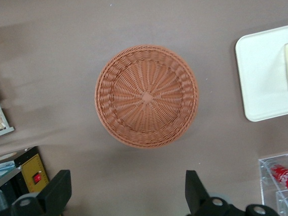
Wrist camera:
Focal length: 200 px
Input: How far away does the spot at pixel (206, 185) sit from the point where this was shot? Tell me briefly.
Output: The spot at pixel (206, 185) appears at a camera distance of 65.4 cm.
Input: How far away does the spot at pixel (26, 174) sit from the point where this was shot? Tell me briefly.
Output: The spot at pixel (26, 174) appears at a camera distance of 53.9 cm.
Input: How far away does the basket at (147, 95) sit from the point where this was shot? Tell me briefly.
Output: The basket at (147, 95) appears at a camera distance of 59.4 cm.
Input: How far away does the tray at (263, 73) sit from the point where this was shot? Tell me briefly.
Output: The tray at (263, 73) appears at a camera distance of 59.9 cm.
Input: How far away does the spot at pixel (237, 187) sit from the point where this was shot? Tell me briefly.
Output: The spot at pixel (237, 187) appears at a camera distance of 65.6 cm.
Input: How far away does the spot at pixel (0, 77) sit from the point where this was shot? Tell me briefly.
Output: The spot at pixel (0, 77) appears at a camera distance of 59.7 cm.
